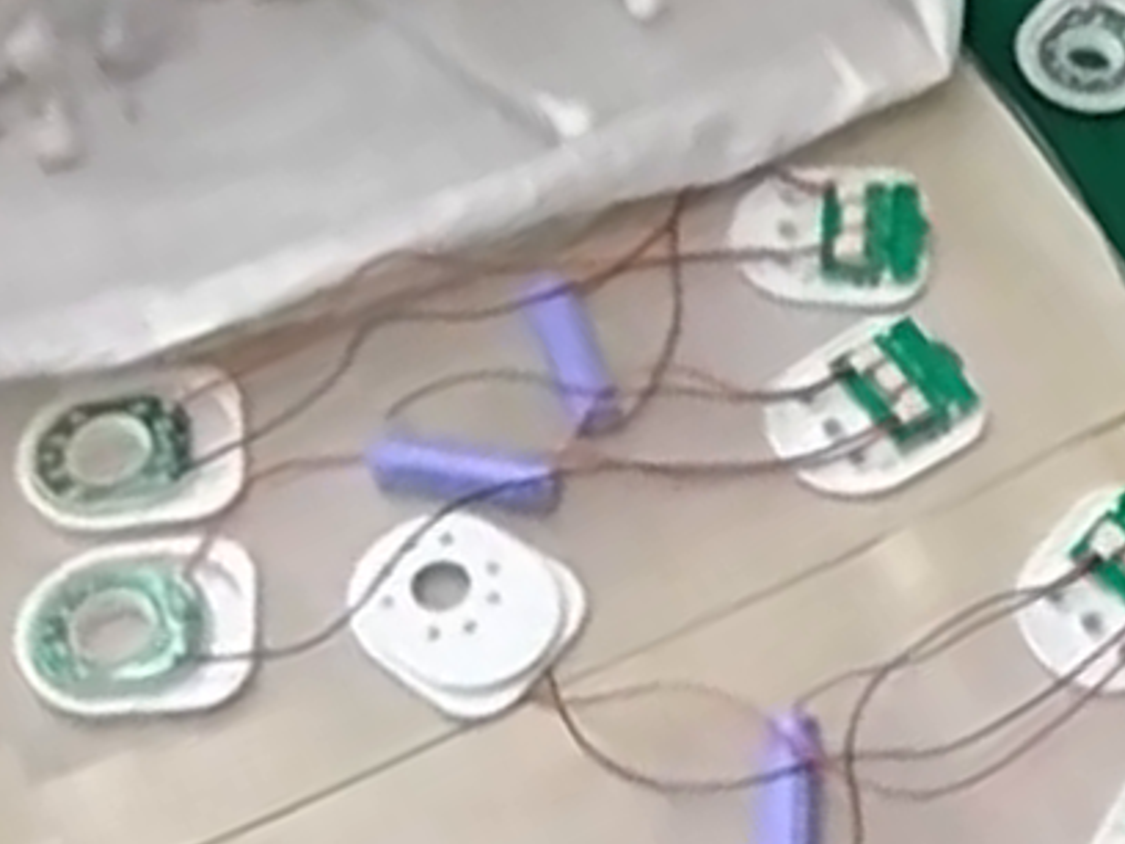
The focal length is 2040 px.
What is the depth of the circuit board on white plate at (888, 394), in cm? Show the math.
Edges: (774, 455), (962, 358)
Actual size ~ 5.8 cm
Size in pixels = sqrt((962 - 774)**2 + (455 - 358)**2) = 212 px
Depth = focal length * actual size / size in pixels = 2040 * 5.8 / 212 = 55.8 cm
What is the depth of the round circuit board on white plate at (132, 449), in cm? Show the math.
Edges: (16, 449), (247, 449)
Actual size ~ 6.1 cm
Size in pixels = 247 - 16 = 231 px
Depth = focal length * actual size / size in pixels = 2040 * 6.1 / 231 = 53.9 cm
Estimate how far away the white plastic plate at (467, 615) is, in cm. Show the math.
Edges: (376, 542), (545, 672)
Actual size ~ 5.4 cm
Size in pixels = sqrt((545 - 376)**2 + (672 - 542)**2) = 213 px
Depth = focal length * actual size / size in pixels = 2040 * 5.4 / 213 = 51.7 cm
